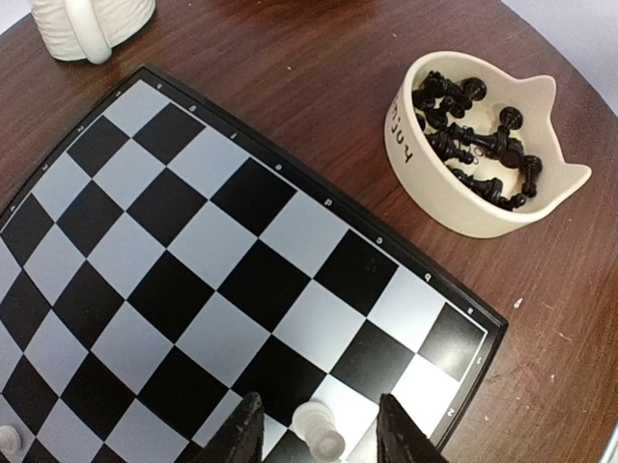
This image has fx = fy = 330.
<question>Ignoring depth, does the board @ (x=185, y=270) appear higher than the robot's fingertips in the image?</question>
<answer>yes</answer>
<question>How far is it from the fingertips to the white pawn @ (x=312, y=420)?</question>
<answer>3.1cm</answer>
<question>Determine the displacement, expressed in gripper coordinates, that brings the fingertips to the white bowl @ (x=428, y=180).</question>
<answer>5.8cm to the right, then 4.7cm up, then 10.4cm forward</answer>
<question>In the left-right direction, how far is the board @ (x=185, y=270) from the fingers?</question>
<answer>6.3cm to the left</answer>
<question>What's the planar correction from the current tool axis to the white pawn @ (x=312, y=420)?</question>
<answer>0.3cm to the left, then 2.7cm down</answer>
